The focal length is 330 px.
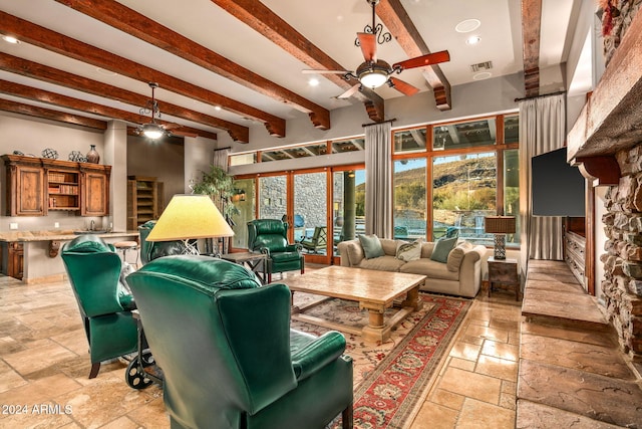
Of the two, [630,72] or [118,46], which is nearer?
[630,72]

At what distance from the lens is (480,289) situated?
485cm

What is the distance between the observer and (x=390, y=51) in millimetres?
4312

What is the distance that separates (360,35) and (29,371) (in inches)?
147

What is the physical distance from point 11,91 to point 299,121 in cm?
484

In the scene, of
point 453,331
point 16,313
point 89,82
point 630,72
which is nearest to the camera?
point 630,72

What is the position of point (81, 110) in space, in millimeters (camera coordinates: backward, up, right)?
(-6004, 1889, -4333)

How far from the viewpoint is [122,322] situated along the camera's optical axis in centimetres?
241

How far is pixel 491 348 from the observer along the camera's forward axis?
2.83 meters

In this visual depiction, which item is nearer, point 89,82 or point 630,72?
point 630,72

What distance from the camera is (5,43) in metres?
4.05

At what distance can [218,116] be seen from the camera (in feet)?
23.9

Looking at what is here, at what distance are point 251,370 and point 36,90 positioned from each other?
21.8 feet

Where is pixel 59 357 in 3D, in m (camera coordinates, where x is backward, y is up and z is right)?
(-2.74, -1.18, -2.16)

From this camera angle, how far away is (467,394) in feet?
7.02

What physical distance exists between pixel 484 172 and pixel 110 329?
17.3 feet

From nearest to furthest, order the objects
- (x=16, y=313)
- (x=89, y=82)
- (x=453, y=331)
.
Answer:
(x=453, y=331) < (x=16, y=313) < (x=89, y=82)

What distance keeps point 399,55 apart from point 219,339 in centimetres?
441

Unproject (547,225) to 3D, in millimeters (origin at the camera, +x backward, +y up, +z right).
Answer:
(-4512, -150, 3078)

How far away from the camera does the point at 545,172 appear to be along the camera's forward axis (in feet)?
10.9

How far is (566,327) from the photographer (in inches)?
79.9

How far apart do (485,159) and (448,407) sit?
4.31 m

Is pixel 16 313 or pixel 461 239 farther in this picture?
pixel 461 239
